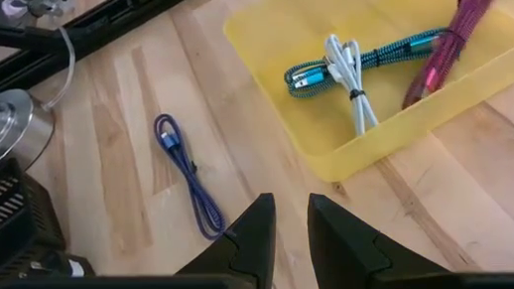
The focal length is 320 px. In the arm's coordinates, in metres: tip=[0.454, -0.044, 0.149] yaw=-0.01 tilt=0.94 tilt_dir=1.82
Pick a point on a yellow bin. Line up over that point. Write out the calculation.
Yellow bin: pixel (427, 127)
Where the gripper would land: (351, 282)
Offset right in the image ~ 0.076 m
Offset up in the image ~ 0.113 m
Image right, in the arm's axes = (cos(yaw), sin(yaw)) = (cos(-0.01), sin(-0.01)) = (1.000, -0.010)
Image up, in the arm's axes = (-sin(yaw), cos(yaw)) = (0.010, 1.000)
Move = offset right * image right + offset up * image up = 0.076 * (1.000, -0.010) + 0.113 * (0.010, 1.000) = (0.077, 0.112) m
Target = tip + move = (0.454, -0.044) + (0.077, 0.112) = (0.531, 0.068) m
Length of the move = sqrt(0.077**2 + 0.112**2) = 0.136 m
Lined up before the move (within 0.02 m)? 0.136 >= 0.02, so no
